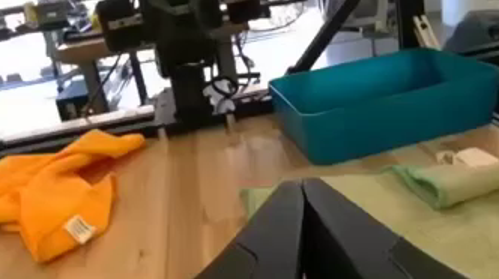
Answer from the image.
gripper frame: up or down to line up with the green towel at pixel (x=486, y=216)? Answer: down
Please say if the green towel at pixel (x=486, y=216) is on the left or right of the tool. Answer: right
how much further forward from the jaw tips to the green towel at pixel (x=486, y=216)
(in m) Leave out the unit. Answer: 0.251
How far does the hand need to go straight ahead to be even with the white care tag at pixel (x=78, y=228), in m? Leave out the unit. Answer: 0.313
